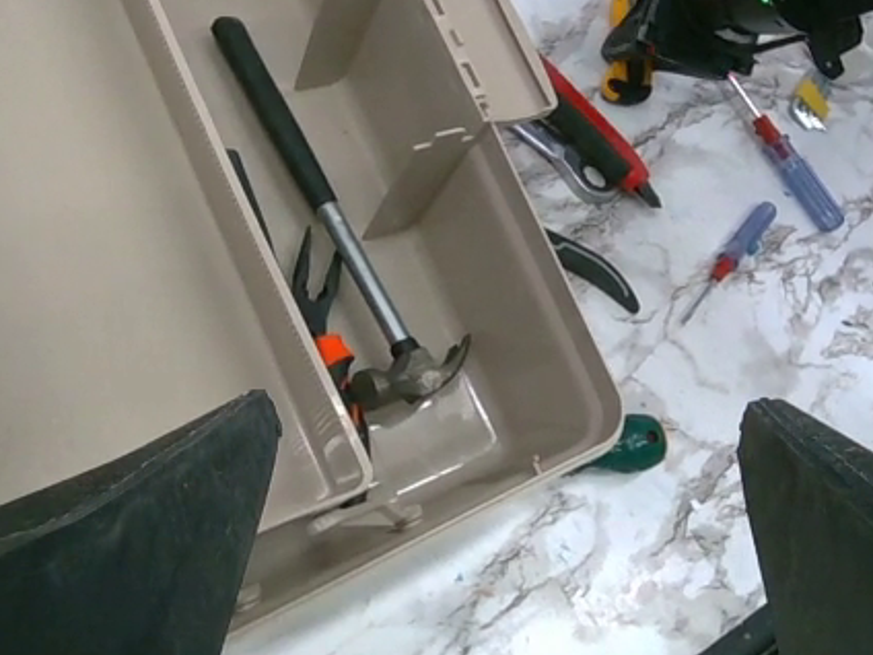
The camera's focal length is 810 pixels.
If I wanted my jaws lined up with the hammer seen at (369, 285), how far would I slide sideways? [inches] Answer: Maybe 3.3 in left.
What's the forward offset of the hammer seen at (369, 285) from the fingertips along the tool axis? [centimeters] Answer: 20.1 cm.
